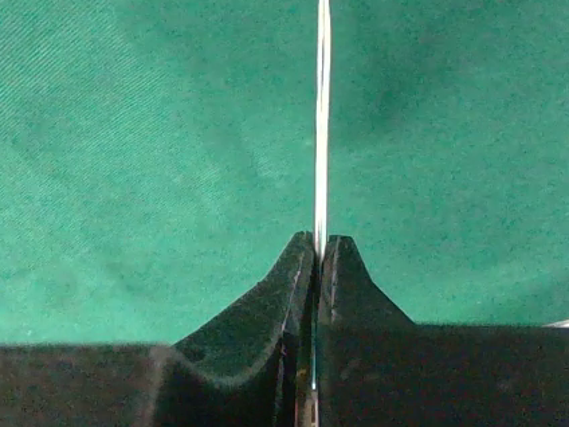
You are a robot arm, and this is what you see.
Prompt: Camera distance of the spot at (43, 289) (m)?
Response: 0.198 m

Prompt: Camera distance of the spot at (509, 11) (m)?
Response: 0.141 m

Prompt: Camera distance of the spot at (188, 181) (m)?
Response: 0.172 m

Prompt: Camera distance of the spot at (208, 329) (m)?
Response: 0.088 m

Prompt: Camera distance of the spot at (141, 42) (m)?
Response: 0.139 m

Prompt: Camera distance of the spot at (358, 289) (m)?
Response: 0.102 m

